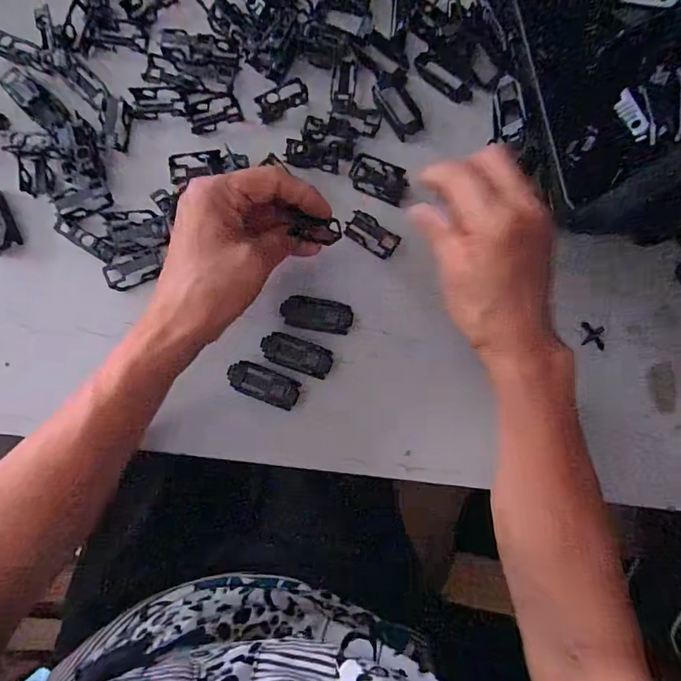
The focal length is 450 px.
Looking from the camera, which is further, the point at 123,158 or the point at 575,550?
the point at 123,158

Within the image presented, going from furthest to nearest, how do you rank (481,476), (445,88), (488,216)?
(445,88) → (481,476) → (488,216)

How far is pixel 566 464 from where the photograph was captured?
0.272 m

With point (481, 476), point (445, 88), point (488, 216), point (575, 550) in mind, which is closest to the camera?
point (488, 216)

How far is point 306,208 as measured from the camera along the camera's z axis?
28.4 cm

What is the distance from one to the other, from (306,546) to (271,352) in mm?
203

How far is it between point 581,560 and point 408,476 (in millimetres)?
116

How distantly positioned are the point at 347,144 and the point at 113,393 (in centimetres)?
23.8

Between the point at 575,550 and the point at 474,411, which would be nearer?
the point at 575,550

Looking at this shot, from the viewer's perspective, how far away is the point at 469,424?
324 mm

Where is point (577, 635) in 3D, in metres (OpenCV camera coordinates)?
(0.147, 0.184, 0.282)

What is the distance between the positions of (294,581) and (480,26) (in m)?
0.477

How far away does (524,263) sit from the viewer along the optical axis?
0.250m

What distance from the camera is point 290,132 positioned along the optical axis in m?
0.344

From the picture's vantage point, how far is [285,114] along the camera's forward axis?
344mm

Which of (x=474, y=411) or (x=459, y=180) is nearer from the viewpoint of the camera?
(x=459, y=180)

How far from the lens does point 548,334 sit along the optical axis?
27.5 centimetres

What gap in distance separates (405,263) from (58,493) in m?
0.262

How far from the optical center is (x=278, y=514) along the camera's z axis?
1.360 ft

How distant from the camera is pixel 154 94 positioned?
34.1 cm

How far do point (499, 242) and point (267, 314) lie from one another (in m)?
0.173

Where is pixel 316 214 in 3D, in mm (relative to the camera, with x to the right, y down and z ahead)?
(-15, -81, 290)

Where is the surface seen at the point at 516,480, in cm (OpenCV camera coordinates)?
(11.5, 9.2, 29.7)
